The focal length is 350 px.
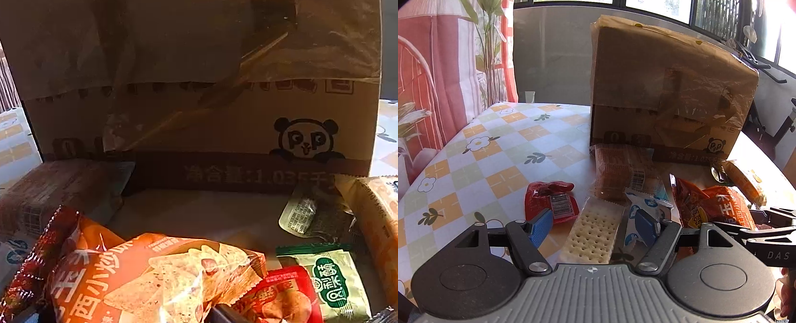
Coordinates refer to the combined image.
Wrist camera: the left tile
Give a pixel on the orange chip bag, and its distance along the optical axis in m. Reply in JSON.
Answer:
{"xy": [155, 290], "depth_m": 0.112}

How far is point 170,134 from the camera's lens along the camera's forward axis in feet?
0.902

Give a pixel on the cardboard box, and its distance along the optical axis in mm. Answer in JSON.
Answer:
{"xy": [193, 47], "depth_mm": 233}

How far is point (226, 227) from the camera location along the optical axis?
25.4cm

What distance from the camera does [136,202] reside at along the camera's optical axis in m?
0.295

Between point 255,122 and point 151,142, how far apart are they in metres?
0.084

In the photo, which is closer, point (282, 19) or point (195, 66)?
point (282, 19)

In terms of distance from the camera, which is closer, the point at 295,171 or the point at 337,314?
the point at 337,314

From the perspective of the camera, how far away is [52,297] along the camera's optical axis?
0.367ft

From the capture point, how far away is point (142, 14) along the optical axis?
230 millimetres

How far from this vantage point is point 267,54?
22.1 cm

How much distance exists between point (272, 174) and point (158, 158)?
9.2cm

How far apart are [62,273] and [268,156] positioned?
0.185 m

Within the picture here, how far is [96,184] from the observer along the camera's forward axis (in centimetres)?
26.0

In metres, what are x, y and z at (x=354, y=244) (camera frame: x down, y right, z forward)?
(0.050, 0.106, 0.220)

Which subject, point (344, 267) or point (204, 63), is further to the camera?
point (204, 63)

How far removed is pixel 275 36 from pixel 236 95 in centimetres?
4.8

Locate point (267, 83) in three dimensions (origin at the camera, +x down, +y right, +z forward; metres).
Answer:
(-0.054, 0.047, 0.240)

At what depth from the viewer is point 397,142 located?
1.127ft
